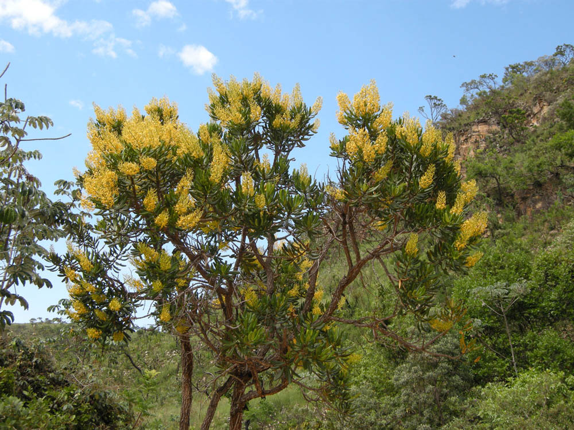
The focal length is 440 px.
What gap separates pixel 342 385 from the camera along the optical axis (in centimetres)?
506

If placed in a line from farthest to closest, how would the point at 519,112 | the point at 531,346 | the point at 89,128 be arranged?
the point at 519,112 > the point at 531,346 > the point at 89,128

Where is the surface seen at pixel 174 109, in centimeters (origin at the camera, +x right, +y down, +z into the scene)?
(-139, -130, 535)

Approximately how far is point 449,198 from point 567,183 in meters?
17.5

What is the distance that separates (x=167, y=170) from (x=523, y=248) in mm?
12273

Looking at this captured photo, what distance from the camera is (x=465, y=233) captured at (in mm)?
3711

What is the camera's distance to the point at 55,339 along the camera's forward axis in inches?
256

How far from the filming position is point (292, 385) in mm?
11391

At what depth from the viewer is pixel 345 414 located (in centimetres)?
516

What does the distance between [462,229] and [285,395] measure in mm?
8782

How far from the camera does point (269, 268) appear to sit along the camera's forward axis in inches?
188

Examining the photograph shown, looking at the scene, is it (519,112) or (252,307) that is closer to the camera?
(252,307)

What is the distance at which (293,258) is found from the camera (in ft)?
14.9

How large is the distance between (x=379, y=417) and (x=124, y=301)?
6.06m

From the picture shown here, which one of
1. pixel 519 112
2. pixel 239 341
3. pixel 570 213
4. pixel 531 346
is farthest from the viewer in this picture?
pixel 519 112

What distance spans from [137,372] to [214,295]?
8.66 meters

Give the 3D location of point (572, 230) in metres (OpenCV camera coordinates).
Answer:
(6.94, 0.38, 10.57)

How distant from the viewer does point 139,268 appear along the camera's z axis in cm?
382

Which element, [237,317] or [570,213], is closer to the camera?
[237,317]

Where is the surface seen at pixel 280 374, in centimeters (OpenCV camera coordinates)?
(-6, 141, 385)

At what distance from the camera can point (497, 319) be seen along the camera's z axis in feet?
32.8

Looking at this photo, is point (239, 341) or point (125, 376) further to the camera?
point (125, 376)

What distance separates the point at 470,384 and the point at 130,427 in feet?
22.8
